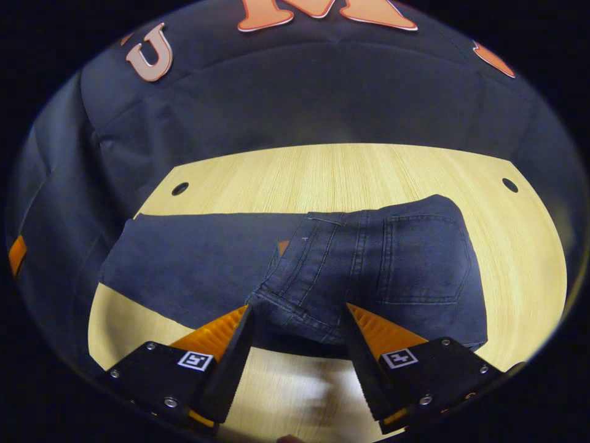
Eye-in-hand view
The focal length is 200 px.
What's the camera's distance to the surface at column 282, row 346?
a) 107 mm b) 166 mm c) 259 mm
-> b) 166 mm
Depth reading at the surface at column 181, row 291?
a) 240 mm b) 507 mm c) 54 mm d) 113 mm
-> a) 240 mm
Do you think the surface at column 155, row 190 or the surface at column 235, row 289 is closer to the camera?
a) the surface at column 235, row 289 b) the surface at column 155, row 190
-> a) the surface at column 235, row 289
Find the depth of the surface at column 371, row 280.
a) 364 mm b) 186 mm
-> b) 186 mm
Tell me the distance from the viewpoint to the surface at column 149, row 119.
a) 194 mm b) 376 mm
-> b) 376 mm
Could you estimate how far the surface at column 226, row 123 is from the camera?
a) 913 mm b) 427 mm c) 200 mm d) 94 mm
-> b) 427 mm
